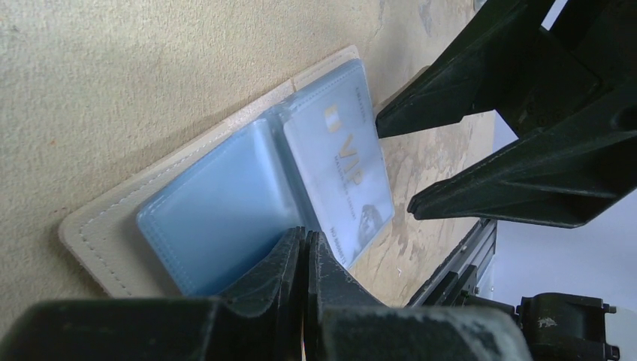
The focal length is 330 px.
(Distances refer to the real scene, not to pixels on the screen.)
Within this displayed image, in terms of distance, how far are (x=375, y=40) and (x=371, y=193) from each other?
0.10 meters

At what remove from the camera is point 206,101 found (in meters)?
0.11

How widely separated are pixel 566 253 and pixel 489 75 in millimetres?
567

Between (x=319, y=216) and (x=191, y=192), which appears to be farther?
(x=319, y=216)

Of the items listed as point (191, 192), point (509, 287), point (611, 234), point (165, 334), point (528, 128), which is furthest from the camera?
point (509, 287)

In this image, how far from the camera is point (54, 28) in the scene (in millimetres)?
78

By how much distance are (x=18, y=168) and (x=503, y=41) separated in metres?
0.18

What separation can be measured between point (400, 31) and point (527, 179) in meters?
0.15

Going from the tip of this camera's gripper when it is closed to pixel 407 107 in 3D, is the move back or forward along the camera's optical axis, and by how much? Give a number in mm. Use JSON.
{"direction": "forward", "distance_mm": 19}

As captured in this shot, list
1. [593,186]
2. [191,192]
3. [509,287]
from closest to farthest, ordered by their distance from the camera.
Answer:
[191,192], [593,186], [509,287]

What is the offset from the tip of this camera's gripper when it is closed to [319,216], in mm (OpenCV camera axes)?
(6, -9, 0)

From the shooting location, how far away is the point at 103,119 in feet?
0.29

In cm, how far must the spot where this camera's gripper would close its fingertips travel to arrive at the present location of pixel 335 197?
2.3

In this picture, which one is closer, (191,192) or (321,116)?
(191,192)

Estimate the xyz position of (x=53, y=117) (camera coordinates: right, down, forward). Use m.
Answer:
(-0.066, -0.016, 0.079)

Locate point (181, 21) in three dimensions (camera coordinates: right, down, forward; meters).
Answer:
(-0.045, -0.051, 0.103)

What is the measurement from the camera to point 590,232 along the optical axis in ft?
1.79

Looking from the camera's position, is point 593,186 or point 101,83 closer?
point 101,83

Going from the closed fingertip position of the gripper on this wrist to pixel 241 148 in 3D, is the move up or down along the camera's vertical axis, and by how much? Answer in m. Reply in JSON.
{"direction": "up", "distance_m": 0.037}

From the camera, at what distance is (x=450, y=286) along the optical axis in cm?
39.6

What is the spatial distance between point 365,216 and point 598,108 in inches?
4.21

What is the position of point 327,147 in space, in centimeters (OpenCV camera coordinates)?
(0.2, -1.6, 14.7)

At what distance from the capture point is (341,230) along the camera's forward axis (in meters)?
0.16

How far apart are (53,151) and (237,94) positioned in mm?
61

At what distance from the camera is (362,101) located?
0.540ft

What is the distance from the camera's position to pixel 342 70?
0.507ft

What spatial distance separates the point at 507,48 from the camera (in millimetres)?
154
